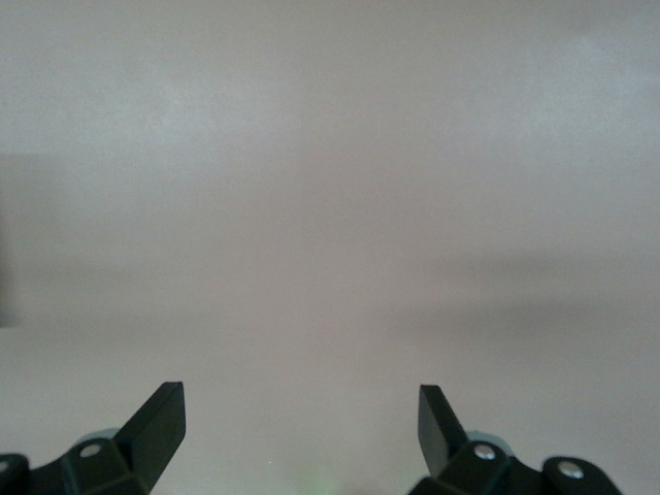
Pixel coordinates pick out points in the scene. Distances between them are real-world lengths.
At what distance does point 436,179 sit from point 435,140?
0.051 metres

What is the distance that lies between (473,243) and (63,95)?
1.921ft

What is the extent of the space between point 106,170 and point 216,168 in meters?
0.152

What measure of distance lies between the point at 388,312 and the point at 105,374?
43.8 centimetres

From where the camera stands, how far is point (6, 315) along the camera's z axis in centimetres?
58.9

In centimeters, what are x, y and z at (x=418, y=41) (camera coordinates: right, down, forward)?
(10.8, -26.1, 49.8)

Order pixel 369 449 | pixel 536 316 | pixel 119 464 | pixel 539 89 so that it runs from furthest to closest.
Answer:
1. pixel 369 449
2. pixel 536 316
3. pixel 539 89
4. pixel 119 464

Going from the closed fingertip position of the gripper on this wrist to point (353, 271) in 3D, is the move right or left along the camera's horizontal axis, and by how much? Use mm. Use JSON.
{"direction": "right", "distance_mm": 39}

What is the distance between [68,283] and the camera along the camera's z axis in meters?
0.576

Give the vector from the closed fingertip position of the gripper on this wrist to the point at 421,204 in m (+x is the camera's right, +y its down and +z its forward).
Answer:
(0.130, -0.120, 0.374)

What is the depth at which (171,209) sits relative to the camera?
550mm

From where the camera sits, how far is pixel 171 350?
0.591 meters

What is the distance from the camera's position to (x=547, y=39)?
1.618ft

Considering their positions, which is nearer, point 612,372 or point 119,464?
point 119,464

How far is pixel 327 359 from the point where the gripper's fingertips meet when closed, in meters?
0.434

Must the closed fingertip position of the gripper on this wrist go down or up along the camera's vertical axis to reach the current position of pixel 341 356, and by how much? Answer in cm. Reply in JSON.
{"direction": "down", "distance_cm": 9.7}

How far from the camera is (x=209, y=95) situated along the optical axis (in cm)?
51.9

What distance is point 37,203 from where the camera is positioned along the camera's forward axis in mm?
555

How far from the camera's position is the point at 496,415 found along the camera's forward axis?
1.947ft

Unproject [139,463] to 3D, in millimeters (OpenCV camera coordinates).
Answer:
(-57, 63, 116)

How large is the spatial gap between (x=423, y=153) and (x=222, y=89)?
10.85 inches

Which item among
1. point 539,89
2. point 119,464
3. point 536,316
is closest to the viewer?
point 119,464

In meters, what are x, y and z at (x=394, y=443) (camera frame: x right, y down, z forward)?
(0.095, 0.299, 0.610)

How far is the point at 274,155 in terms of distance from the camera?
531 mm

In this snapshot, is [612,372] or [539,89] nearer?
[539,89]

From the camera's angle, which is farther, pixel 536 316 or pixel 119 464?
pixel 536 316

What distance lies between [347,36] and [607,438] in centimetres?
68.8
